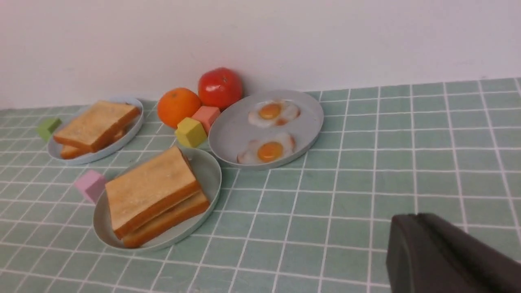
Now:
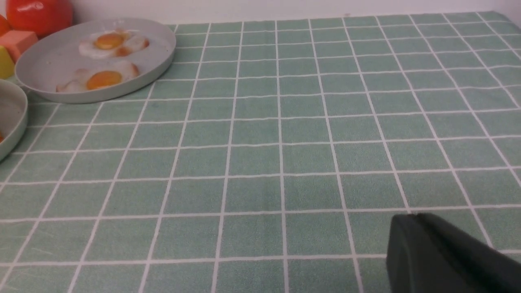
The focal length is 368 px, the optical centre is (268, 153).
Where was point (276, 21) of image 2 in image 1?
[411, 85]
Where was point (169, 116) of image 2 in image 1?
[320, 186]
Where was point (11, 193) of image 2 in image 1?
[217, 244]
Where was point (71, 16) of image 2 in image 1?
[241, 91]
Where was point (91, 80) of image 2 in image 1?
[261, 150]
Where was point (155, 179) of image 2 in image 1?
[315, 245]
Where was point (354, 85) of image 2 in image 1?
[489, 162]
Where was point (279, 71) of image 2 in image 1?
[415, 143]
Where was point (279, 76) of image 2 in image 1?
[415, 149]
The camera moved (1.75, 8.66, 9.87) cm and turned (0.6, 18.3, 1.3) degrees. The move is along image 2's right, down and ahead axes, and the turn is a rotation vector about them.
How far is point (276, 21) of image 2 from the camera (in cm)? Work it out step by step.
Match in image 1: (411, 85)
Lens distortion: small
Without the rotation = (411, 85) rotated by (-0.6, -18.3, -1.3) degrees = (285, 92)
Shift in y = 92 − 21 = 71 px
Pixels from centre = 92 − 153 = -61 px
Depth = (focal length × move down − pixels from centre × move ahead) / shift = (368 × 8.66 − (-61) × 9.87) / 71 = (3186.88 − (-602.07)) / 71 = 3788.95 / 71 = 53.4 cm
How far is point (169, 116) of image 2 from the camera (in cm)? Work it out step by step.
Match in image 1: (320, 186)
Lens distortion: small
Without the rotation = (320, 186) rotated by (-0.6, -18.3, -1.3) degrees = (202, 190)
Shift in y = 190 − 116 = 74 px
Pixels from centre = 190 − 153 = 37 px
Depth = (focal length × move down − pixels from centre × move ahead) / shift = (368 × 8.66 − 37 × 9.87) / 74 = (3186.88 − 365.19) / 74 = 2821.69 / 74 = 38.1 cm
